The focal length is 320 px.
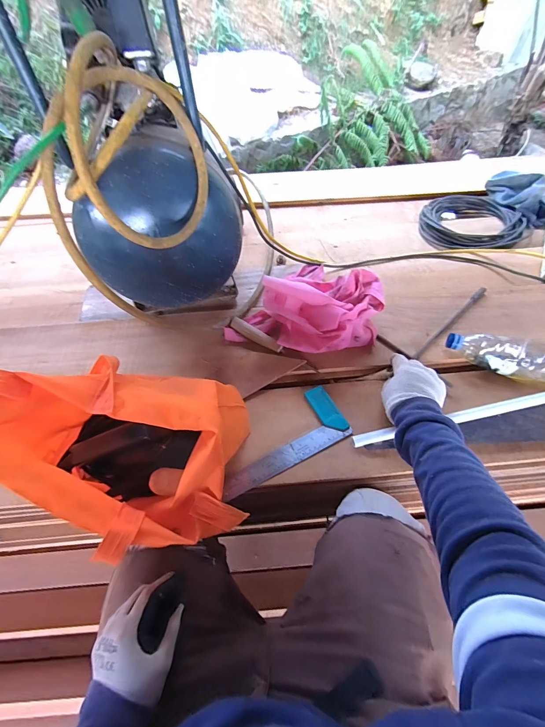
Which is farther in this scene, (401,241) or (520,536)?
(401,241)

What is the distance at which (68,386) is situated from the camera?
40.4 centimetres

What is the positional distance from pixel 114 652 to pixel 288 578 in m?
0.39

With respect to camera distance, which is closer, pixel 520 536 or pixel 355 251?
pixel 520 536

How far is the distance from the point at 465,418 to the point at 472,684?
42.0cm

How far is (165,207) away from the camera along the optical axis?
1.761ft

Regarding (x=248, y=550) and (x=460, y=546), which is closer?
(x=460, y=546)

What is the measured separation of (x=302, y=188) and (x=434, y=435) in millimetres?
1066

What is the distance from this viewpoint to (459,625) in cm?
26.8

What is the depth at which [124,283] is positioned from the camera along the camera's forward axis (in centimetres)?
60.9

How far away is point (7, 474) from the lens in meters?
0.33

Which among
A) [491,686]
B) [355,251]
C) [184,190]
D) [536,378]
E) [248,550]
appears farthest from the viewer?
[355,251]

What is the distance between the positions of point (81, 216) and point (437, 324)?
0.72m

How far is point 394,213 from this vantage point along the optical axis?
110.7 centimetres

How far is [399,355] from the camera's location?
63.7 centimetres

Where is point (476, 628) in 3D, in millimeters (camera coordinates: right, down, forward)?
(160, 207, 253)

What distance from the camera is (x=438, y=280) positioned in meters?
0.85

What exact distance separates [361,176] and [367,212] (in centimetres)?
32.9

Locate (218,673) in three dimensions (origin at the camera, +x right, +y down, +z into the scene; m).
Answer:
(-0.065, 0.373, 0.389)

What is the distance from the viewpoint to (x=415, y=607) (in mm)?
409

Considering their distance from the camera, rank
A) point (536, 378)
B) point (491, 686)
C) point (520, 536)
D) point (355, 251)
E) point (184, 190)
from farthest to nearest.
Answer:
point (355, 251)
point (536, 378)
point (184, 190)
point (520, 536)
point (491, 686)

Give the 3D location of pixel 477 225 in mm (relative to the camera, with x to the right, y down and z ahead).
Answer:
(637, -428, 1007)

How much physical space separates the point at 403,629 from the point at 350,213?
112.6 cm
